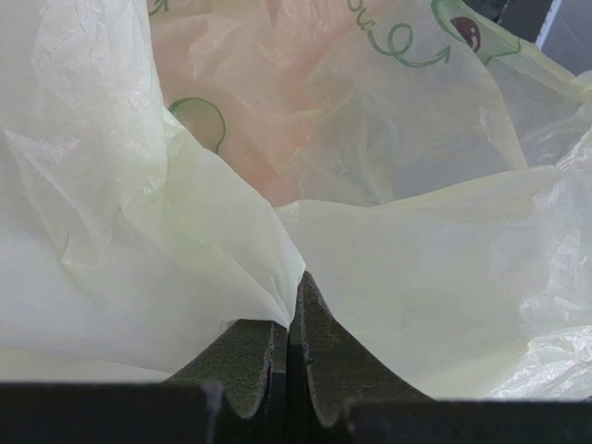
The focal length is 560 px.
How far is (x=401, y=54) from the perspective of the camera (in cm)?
29.5

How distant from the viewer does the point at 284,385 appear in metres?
0.080

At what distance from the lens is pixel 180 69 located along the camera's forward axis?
275mm

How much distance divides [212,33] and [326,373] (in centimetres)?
23.5

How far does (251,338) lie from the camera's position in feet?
0.326

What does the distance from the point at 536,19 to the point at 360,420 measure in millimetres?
481

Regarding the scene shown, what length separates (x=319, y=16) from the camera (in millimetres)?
301

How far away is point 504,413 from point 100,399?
0.025m

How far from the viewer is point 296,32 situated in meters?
0.300

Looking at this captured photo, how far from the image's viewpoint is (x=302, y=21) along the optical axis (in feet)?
0.983

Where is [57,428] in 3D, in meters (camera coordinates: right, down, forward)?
(-0.014, 0.012, 0.032)

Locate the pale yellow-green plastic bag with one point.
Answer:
(59,135)

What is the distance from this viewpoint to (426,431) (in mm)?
33

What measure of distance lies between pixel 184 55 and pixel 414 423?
0.268 metres

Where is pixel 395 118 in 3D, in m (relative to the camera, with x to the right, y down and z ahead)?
(0.051, -0.053, 0.284)
